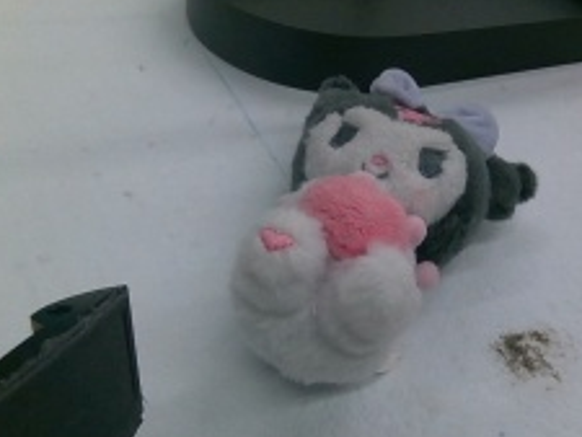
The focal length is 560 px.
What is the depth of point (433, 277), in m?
0.172
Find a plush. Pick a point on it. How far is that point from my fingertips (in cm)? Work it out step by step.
Where the fingertips would meet: pixel (397, 316), depth ≈ 11.4 cm
Plush: pixel (371, 223), depth ≈ 14.2 cm
Ahead = object depth - fingertip depth = 14.2 - 11.4 = 2.8 cm
Right of the fingertips ≈ -0.4 cm
Down from the fingertips ≈ -2.2 cm
Total distance = √(ahead² + right² + down²) = √(2.8² + (-0.4)² + (-2.2)²) = 3.6 cm
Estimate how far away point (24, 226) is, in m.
0.195
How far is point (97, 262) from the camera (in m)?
0.189
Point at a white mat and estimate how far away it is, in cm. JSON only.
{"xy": [122, 164], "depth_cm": 22.2}
